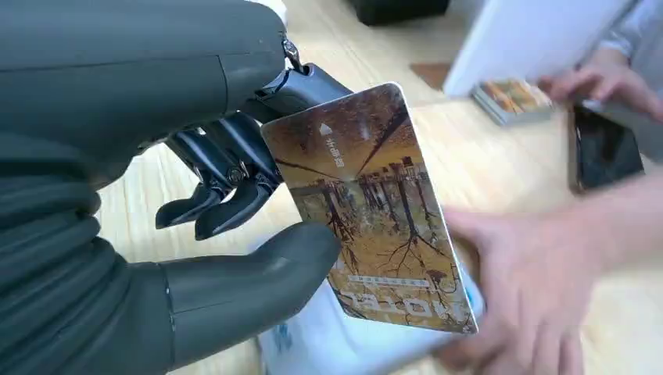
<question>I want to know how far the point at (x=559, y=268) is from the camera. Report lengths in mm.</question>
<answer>191 mm</answer>
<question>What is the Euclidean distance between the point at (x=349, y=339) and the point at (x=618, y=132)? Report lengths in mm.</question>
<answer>379 mm</answer>
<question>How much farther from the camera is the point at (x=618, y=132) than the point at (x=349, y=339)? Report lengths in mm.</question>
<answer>201 mm</answer>
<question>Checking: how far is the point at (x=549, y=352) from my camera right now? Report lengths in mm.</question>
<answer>167 mm</answer>
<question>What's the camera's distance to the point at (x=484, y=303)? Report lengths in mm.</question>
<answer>180 mm</answer>
